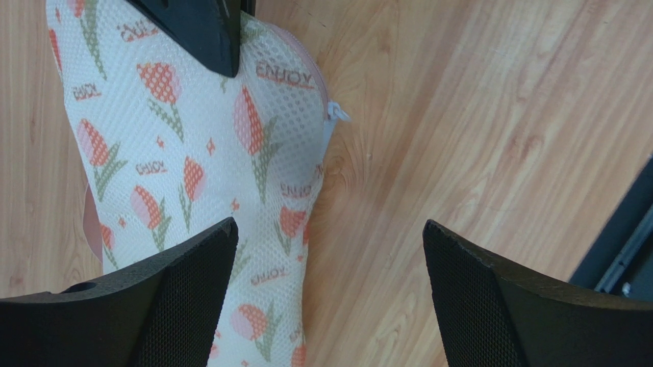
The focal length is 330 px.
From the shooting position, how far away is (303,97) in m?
0.137

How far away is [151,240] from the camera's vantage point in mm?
205

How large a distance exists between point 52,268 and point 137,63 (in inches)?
12.41

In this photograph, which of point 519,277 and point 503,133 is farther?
point 503,133

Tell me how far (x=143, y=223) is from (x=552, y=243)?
0.826 ft

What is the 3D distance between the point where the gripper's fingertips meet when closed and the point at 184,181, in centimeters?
8.5

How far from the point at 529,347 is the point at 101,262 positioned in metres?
0.363

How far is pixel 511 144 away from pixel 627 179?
6.4cm

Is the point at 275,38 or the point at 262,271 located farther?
the point at 262,271

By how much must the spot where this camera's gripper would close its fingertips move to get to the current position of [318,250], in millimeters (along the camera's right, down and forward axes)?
(-9, 29, 100)

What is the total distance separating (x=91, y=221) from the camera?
30.7 cm

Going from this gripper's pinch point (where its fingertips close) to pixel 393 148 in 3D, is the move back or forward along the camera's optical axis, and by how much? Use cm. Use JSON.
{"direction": "forward", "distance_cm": 6.7}

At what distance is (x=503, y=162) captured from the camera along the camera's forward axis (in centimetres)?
20.0

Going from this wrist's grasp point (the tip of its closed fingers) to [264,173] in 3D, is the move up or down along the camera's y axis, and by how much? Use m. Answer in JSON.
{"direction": "up", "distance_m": 0.026}

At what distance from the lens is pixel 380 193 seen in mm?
226

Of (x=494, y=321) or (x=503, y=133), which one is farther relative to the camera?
(x=503, y=133)

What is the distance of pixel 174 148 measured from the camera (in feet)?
0.553

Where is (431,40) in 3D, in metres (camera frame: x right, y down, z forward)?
(0.059, -0.087, 0.195)

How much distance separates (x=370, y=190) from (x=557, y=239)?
119mm

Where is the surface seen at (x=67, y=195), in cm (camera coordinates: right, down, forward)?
(-24.7, 0.8, 30.8)

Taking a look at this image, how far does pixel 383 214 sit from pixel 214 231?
0.425 ft

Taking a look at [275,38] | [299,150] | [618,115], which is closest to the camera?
[275,38]

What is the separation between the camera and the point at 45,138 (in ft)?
0.978

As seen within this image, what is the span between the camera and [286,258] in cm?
19.8

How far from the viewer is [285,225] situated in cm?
18.1

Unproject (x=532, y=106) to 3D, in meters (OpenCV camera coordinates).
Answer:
(0.116, -0.046, 0.189)

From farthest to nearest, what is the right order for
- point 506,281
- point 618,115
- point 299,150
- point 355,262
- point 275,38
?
point 355,262 > point 618,115 > point 299,150 > point 275,38 > point 506,281
